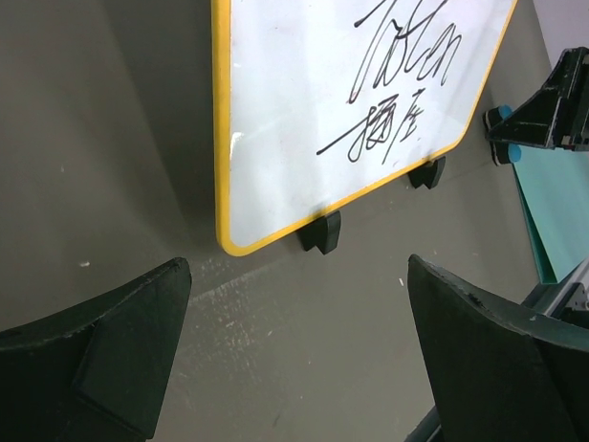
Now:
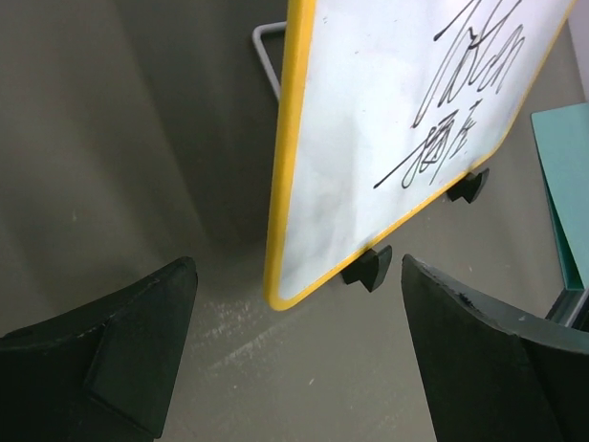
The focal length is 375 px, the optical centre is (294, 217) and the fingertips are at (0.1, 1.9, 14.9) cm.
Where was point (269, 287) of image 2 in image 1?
[220, 230]
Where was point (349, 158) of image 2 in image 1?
[285, 121]
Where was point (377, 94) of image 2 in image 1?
[303, 66]
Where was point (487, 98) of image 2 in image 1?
[430, 87]
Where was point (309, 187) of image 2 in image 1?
[247, 143]
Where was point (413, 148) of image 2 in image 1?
[354, 123]
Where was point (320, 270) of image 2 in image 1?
[272, 226]
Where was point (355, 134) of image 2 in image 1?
[287, 100]
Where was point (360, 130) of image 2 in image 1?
[293, 97]
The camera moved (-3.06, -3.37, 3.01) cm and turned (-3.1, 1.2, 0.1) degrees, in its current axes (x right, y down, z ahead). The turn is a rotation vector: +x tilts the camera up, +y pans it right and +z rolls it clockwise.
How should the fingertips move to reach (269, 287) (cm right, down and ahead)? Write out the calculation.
Match in image 1: (220, 230)
Lens distortion: small
Corrected for the turn = (220, 230) rotated by (3.1, -1.2, -0.1) degrees = (212, 210)
Parallax in y = 210 - 287 = -77 px
Pixels from centre = 210 - 217 = -7 px
Depth = (focal length · move down - pixels from centre · move ahead) / parallax = (375 · (-3.37) - (-7) · 3.01) / (-77) = (-1263.75 - (-21.07)) / (-77) = -1242.68 / (-77) = 16.1 cm
Right of the camera = (x - centre x) · depth / focal length = (269 - 294) · 16.1 / 375 = -1.1 cm
Down from the camera = (y - centre y) · depth / focal length = (287 - 217) · 16.1 / 375 = 3.0 cm
Offset = (right, down, depth) - fingertips = (-1.1, 3.0, 16.1) - (0.1, 1.9, 14.9) = (-1.2, 1.1, 1.2) cm
Between the fingers? maybe
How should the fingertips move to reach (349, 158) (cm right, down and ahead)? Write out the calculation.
Match in image 1: (285, 121)
Lens distortion: small
Corrected for the turn = (285, 121) rotated by (3.1, -1.2, -0.1) degrees = (277, 99)
Parallax in x = 277 - 349 = -72 px
Pixels from centre = 277 - 294 = -17 px
Depth = (focal length · move right - pixels from centre · move ahead) / parallax = (375 · (-3.06) - (-17) · 3.01) / (-72) = (-1147.5 - (-51.17)) / (-72) = -1096.33 / (-72) = 15.2 cm
Right of the camera = (x - centre x) · depth / focal length = (349 - 294) · 15.2 / 375 = 2.2 cm
Down from the camera = (y - centre y) · depth / focal length = (158 - 217) · 15.2 / 375 = -2.4 cm
Offset = (right, down, depth) - fingertips = (2.2, -2.4, 15.2) - (0.1, 1.9, 14.9) = (2.1, -4.3, 0.3) cm
Between the fingers? no
